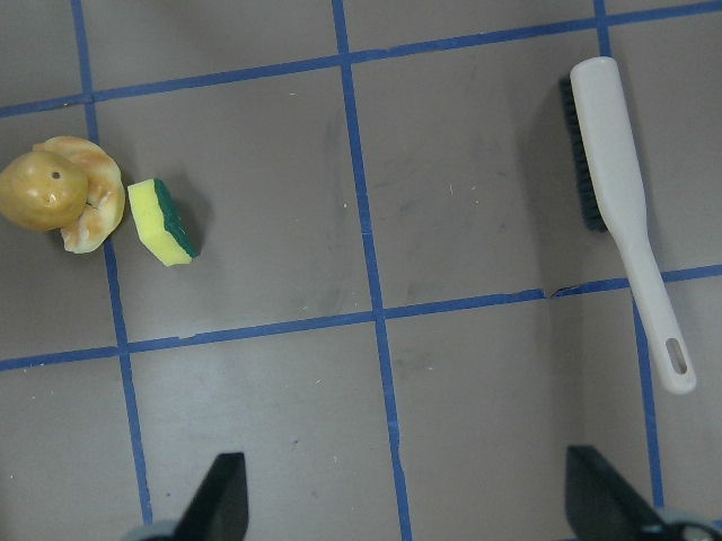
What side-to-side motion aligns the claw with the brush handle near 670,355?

right 8.9 in

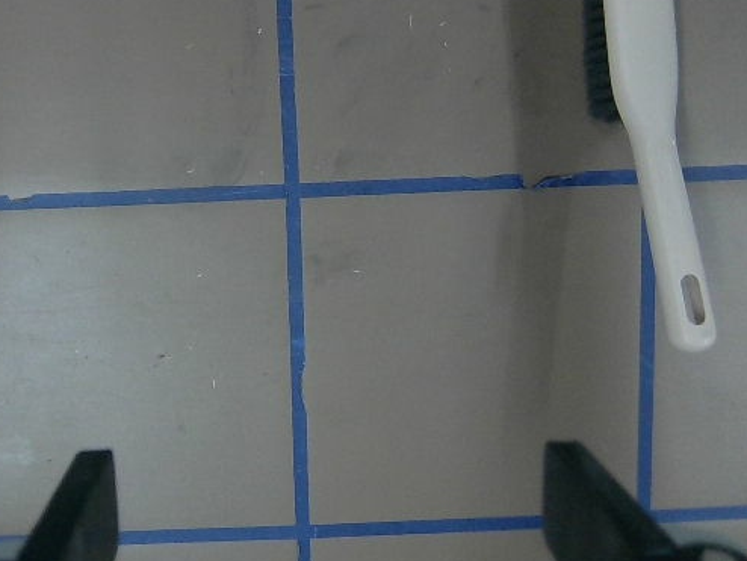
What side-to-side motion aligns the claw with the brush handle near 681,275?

right 8.5 in

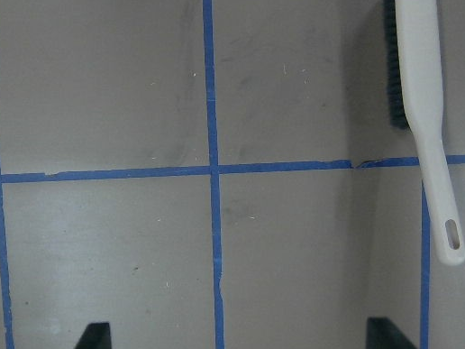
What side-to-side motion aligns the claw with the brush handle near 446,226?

right 8.5 in

